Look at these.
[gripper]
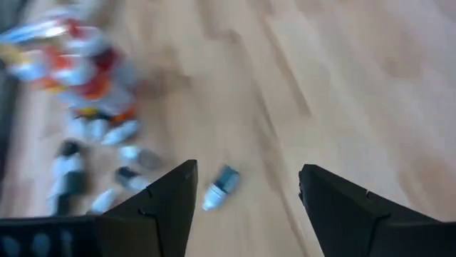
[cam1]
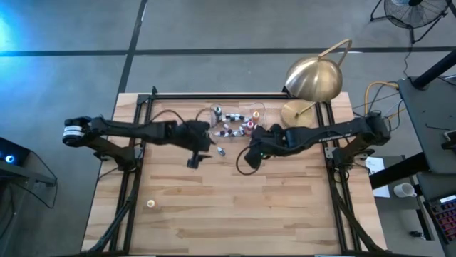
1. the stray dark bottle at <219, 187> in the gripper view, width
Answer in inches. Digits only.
0.8
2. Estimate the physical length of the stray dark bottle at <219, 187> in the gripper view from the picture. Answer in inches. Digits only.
2.0
